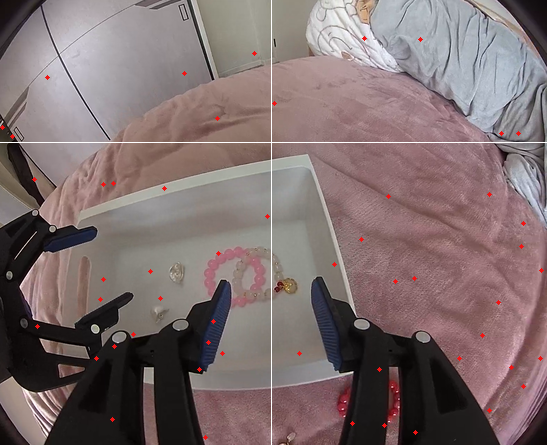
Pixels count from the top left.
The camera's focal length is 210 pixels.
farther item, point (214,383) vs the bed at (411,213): the bed at (411,213)
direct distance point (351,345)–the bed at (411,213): 25.5 cm
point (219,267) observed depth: 24.8 cm
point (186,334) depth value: 7.0 cm
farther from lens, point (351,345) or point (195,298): point (195,298)
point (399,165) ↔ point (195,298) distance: 36.5 cm
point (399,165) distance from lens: 30.5 cm
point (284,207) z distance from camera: 23.5 cm
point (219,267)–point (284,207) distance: 10.5 cm
